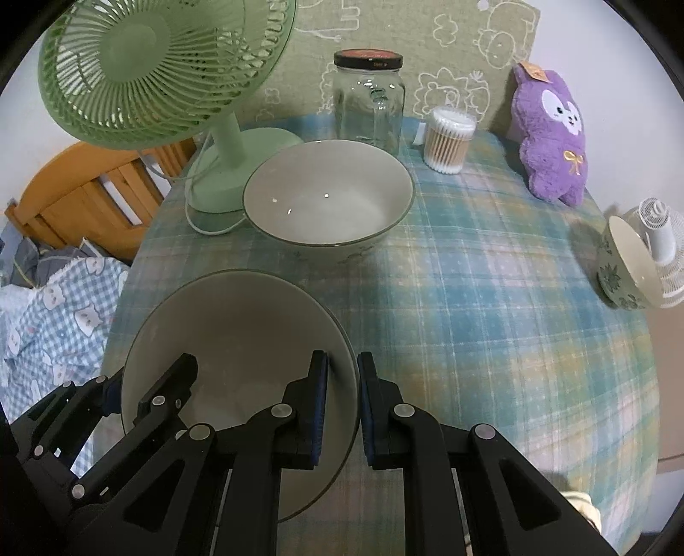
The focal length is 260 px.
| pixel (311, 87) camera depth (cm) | 30 |
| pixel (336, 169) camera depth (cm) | 21 |
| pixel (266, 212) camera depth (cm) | 19 |
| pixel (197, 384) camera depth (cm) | 14 |
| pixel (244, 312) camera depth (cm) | 14 |
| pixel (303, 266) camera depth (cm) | 23 |
